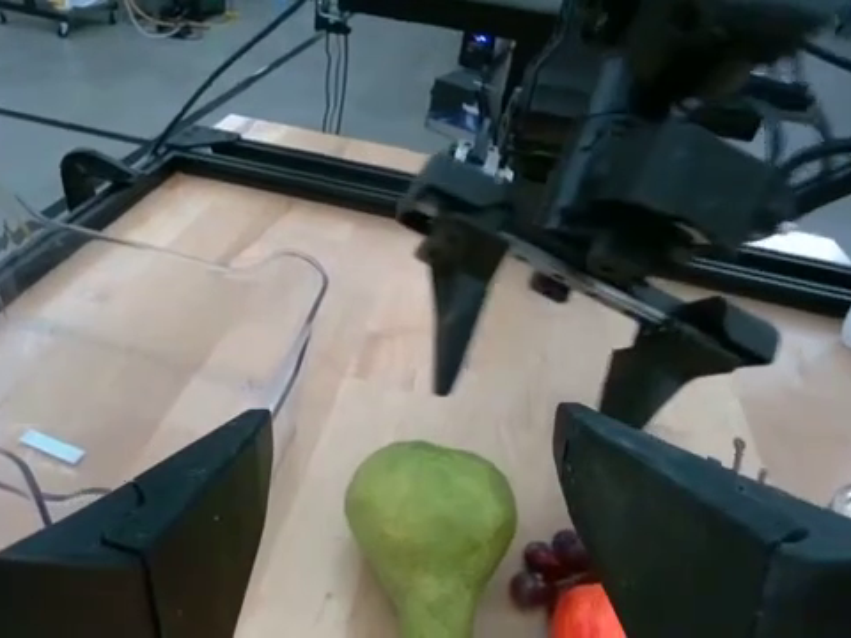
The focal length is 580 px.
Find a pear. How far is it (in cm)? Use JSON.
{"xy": [431, 529], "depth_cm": 24.5}
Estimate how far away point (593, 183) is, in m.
0.24
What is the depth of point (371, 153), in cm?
69.2
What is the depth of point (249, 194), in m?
0.59
